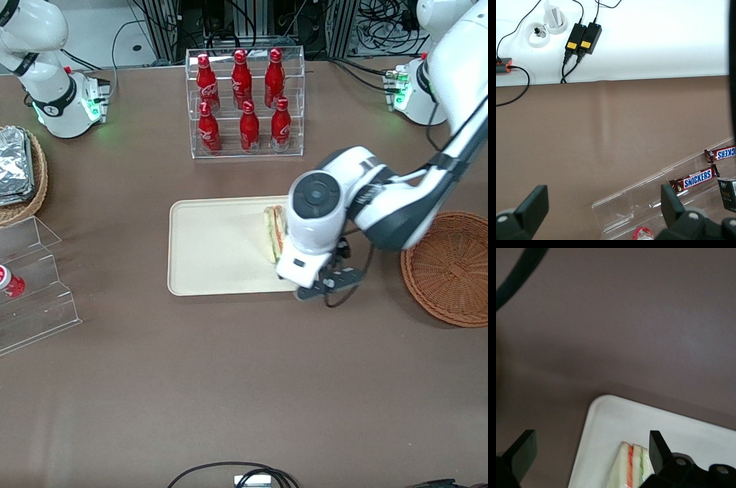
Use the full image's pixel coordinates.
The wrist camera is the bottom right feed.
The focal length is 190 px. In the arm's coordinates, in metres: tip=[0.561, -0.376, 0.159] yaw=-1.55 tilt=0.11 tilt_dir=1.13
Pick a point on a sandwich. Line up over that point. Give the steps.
Sandwich: at (635, 467)
Spot straight below the gripper: (610, 391)
Offset right in the image ≈ 0.040 m
Offset up in the image ≈ -0.121 m
Image right, in the arm's axes = (cos(yaw), sin(yaw)) = (cos(-1.55), sin(-1.55)) = (0.021, -1.000)
Image up, in the arm's axes = (-sin(yaw), cos(yaw)) = (1.000, 0.021)
Move = offset right · image right + offset up · image up = 0.040 · (0.021, -1.000) + (-0.121) · (1.000, 0.021) = (-0.120, -0.043) m
Target = tip + move = (0.561, -0.376) + (-0.120, -0.043) = (0.441, -0.419) m
Length of the move = √((-0.120)² + (-0.043)²) = 0.127 m
Lined up before the move (within 0.02 m)? 0.127 ≥ 0.02, so no
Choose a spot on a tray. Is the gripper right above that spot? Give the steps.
Tray: at (697, 435)
Spot straight below the gripper: (610, 391)
Offset right in the image ≈ 0.142 m
Offset up in the image ≈ -0.073 m
Image right, in the arm's axes = (cos(yaw), sin(yaw)) = (cos(-1.55), sin(-1.55)) = (0.021, -1.000)
Image up, in the arm's axes = (-sin(yaw), cos(yaw)) = (1.000, 0.021)
Move = offset right · image right + offset up · image up = 0.142 · (0.021, -1.000) + (-0.073) · (1.000, 0.021) = (-0.070, -0.144) m
Target = tip + move = (0.561, -0.376) + (-0.070, -0.144) = (0.491, -0.520) m
Length of the move = √((-0.070)² + (-0.144)²) = 0.160 m
Lined up (within 0.02 m)? 0.160 ≥ 0.02, so no
